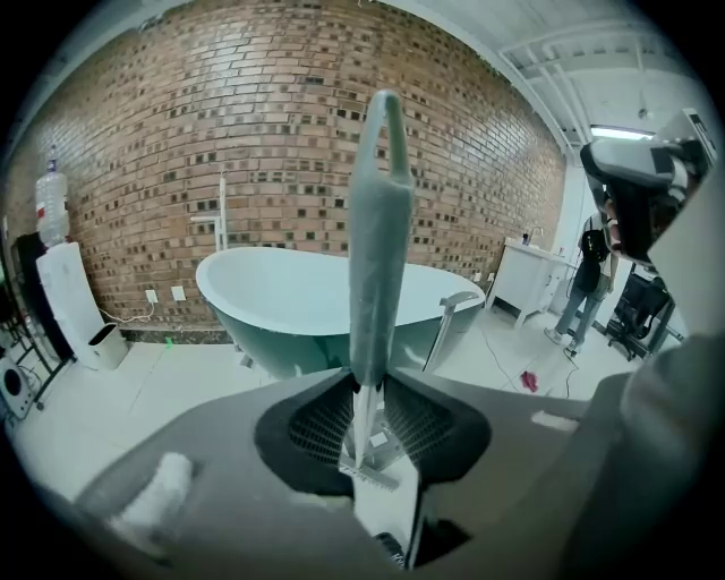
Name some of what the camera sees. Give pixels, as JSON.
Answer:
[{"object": "brick wall", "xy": [283, 124]}]

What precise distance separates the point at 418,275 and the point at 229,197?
1190mm

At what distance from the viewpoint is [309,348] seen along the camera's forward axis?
32.2cm

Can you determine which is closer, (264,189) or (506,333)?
(264,189)

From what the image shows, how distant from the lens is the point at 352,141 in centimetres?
72.0

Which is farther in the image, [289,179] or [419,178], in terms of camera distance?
[419,178]

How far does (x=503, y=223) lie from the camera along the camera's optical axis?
131.6 cm

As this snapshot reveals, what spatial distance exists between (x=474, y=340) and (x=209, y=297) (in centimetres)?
157.8

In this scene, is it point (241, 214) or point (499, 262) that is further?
point (499, 262)

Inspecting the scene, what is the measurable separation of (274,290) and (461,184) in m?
1.359

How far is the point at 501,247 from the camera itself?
1.439m

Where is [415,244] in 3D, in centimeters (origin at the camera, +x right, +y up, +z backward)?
(32.8, 29.2, -110.5)

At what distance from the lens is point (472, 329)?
1.355 meters

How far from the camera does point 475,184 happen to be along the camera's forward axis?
104.8 centimetres

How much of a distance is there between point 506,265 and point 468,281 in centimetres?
95.9

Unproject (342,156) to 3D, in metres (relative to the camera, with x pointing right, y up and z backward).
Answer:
(-0.121, 0.668, -0.745)

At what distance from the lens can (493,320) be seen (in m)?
1.499

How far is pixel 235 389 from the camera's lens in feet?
2.249
